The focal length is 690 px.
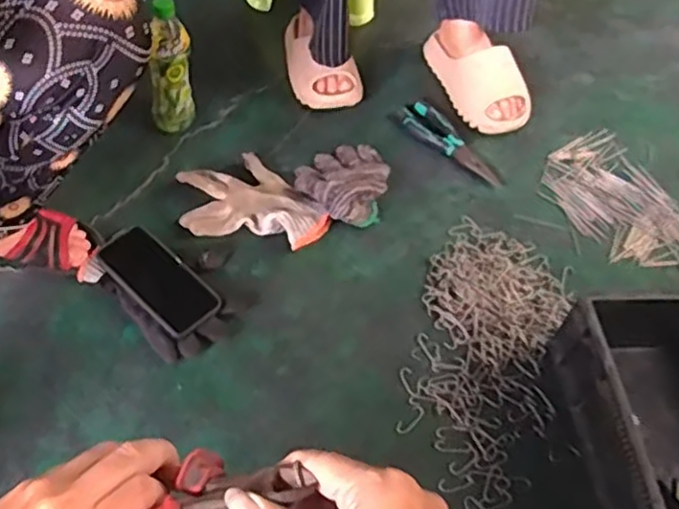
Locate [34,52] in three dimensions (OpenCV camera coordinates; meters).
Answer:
(-0.290, -0.193, 0.626)

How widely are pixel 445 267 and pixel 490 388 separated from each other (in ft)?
0.570

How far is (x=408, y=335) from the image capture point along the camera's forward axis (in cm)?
91.5

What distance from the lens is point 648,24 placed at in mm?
1378

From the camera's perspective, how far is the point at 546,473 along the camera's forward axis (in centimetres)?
83.1

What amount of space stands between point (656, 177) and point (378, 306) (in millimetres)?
488

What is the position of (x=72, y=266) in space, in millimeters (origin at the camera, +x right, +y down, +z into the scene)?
(-359, 16, 889)

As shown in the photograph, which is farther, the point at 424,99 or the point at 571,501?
the point at 424,99

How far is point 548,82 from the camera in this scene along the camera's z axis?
1.222m

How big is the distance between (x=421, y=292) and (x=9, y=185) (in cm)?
54.6

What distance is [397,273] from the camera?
38.21 inches

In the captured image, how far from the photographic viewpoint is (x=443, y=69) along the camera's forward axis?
1.154 metres

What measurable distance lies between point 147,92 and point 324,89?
28.0cm

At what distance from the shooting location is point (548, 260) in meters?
1.010

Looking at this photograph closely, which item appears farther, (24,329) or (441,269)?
(441,269)

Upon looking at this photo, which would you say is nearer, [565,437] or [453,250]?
[565,437]

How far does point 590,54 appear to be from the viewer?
130.4 cm

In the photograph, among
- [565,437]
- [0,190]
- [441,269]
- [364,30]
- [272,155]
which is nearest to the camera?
[0,190]

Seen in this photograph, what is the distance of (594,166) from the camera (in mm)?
1131

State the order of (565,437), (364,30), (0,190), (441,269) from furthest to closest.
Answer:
(364,30)
(441,269)
(565,437)
(0,190)

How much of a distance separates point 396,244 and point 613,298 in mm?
283

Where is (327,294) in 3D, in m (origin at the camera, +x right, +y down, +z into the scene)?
(-0.020, 0.053, 0.934)

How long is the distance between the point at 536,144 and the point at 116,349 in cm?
71.6
